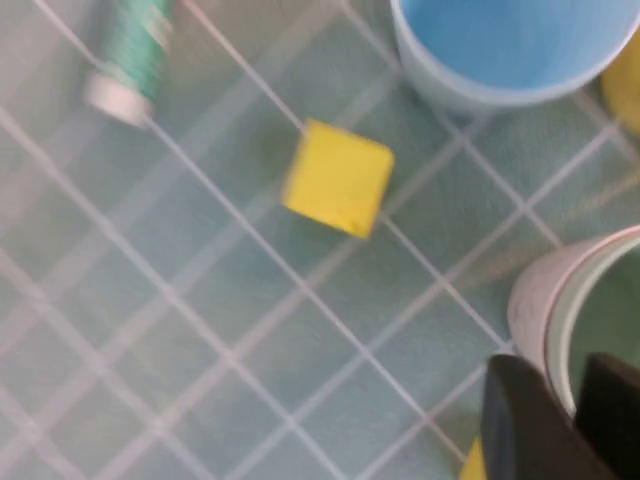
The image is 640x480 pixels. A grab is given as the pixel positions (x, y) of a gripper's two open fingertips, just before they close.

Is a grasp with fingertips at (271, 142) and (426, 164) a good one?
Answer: Yes

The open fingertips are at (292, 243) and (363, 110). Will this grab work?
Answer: Yes

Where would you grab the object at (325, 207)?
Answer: [[279, 160], [402, 206]]

